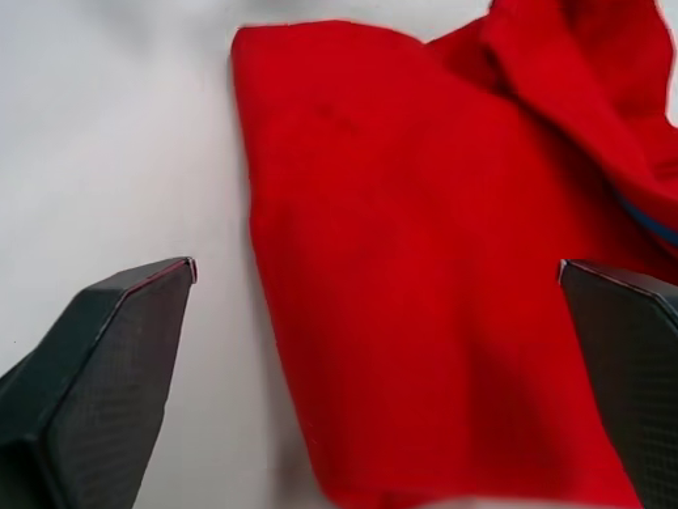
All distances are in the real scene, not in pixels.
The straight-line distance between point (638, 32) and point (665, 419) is 0.227 metres.
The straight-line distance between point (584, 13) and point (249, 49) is 0.154 metres.
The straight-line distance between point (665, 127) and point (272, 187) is 0.189 metres.
